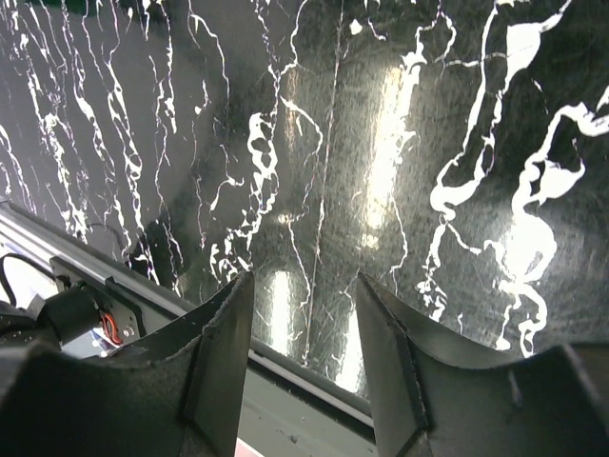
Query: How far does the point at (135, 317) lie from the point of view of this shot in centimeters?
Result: 44.1 cm
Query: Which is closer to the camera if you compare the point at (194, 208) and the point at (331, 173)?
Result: the point at (331, 173)
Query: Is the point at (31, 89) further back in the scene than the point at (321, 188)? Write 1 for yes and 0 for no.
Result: 1
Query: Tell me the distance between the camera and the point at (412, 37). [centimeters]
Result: 18.0 cm
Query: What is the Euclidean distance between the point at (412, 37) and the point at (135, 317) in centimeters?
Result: 41.5 cm
